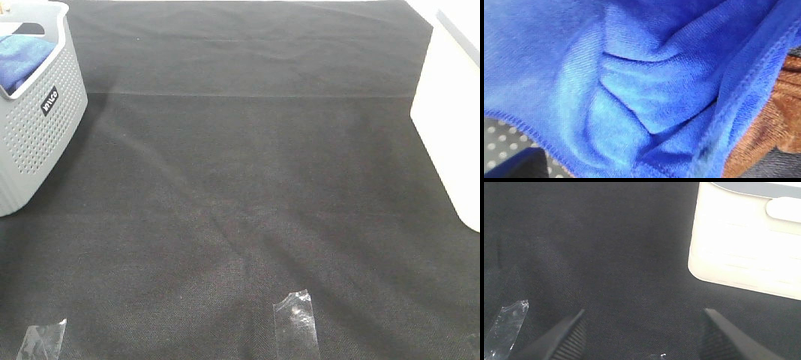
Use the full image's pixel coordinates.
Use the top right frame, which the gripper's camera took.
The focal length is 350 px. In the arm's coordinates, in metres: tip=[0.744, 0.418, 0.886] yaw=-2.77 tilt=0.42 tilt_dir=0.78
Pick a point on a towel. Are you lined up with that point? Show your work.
Towel: pixel (646, 45)
Where the gripper would land: (717, 115)
Error right in the image: about -0.049 m
Error up in the image: about 0.012 m
Image right, in the arm's axes = (cos(yaw), sin(yaw)) = (cos(-2.77), sin(-2.77)) = (-0.932, -0.363)
Image up, in the arm's axes = (-sin(yaw), cos(yaw)) = (0.363, -0.932)
Move = error right * image right + error up * image up = -0.049 * (-0.932, -0.363) + 0.012 * (0.363, -0.932) = (0.050, 0.007) m
New position = tip + move = (0.744, 0.418) + (0.050, 0.007) = (0.794, 0.425) m
Length of the move = sqrt(0.050^2 + 0.007^2) = 0.050 m
Lined up (within 0.02 m)? 0.050 >= 0.02, so no
